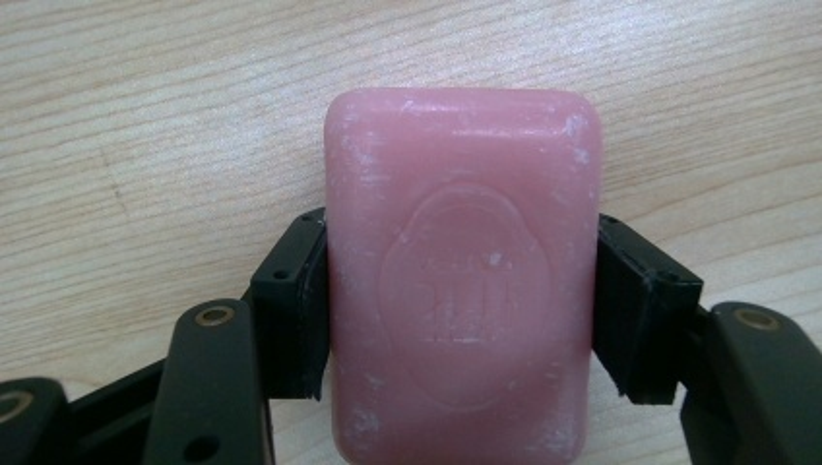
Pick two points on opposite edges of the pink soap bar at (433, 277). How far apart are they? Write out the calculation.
True size ~ 4.6 cm
Endpoints: (330, 277), (592, 277)
Size in pixels = 592 - 330 = 262 px
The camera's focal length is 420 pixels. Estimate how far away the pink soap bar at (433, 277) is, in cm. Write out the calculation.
Depth = focal length * true size / size in pixels = 420 * 4.6 / 262 = 7.4 cm
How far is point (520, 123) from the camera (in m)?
0.068
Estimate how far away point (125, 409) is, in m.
0.064
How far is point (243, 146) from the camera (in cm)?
10.3
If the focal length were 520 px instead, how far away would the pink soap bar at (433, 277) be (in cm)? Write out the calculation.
Depth = focal length * true size / size in pixels = 520 * 4.6 / 262 = 9.1 cm
